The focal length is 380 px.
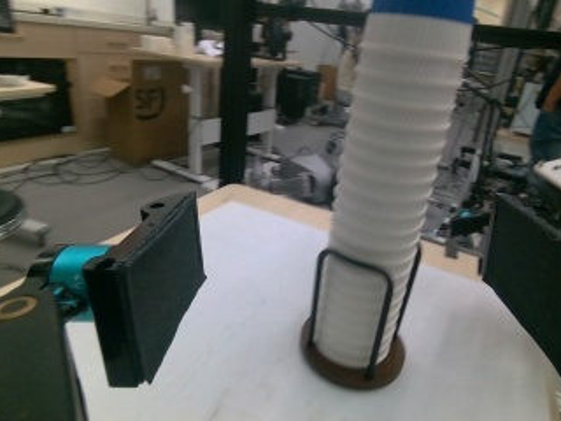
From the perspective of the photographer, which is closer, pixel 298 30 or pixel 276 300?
pixel 276 300

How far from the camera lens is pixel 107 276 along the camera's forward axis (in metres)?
0.069

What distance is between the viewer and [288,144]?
11.116 feet

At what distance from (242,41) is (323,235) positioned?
0.993 meters

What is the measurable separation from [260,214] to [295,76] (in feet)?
12.440

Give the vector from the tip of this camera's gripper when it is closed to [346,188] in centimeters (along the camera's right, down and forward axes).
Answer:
(3.5, -2.5, 19.2)

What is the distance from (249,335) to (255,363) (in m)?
0.037

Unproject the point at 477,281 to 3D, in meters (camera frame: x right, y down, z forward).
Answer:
(0.286, 0.103, 0.530)

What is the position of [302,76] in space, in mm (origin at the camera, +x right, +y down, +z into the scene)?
(252, -1505, 4256)

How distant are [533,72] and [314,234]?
525.4cm

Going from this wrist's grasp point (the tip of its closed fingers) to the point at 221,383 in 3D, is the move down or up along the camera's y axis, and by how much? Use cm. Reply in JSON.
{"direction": "down", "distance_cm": 14.7}

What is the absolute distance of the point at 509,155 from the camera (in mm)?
3499

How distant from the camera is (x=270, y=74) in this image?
2790 millimetres

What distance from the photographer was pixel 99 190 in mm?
2178

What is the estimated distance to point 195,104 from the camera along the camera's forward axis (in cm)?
223.9

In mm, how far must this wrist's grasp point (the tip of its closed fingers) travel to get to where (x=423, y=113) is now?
180

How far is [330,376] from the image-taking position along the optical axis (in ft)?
1.143

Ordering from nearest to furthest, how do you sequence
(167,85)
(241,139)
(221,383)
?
(221,383) < (241,139) < (167,85)

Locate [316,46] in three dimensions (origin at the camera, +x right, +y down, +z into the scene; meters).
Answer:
(0.459, -2.070, 4.768)

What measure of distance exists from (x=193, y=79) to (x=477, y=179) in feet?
5.303

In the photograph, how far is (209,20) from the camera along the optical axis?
106.22 inches

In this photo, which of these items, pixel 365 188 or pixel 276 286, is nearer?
pixel 365 188

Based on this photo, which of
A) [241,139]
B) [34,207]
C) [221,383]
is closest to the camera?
[221,383]

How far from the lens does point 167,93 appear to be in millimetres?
2551

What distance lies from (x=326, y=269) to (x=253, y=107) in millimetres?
2768

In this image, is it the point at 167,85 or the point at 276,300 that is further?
the point at 167,85

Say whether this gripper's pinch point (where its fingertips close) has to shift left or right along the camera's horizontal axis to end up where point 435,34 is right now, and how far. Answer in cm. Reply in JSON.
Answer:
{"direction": "right", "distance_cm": 8.1}
